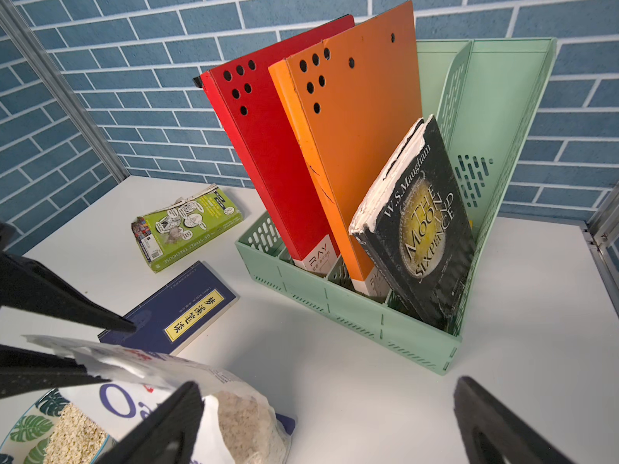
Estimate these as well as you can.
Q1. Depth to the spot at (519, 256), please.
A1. 16.5 inches.

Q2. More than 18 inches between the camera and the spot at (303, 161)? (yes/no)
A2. No.

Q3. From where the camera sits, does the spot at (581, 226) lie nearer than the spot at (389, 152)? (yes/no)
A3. No.

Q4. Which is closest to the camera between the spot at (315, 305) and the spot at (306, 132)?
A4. The spot at (306, 132).

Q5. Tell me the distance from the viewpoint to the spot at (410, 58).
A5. 13.2 inches.

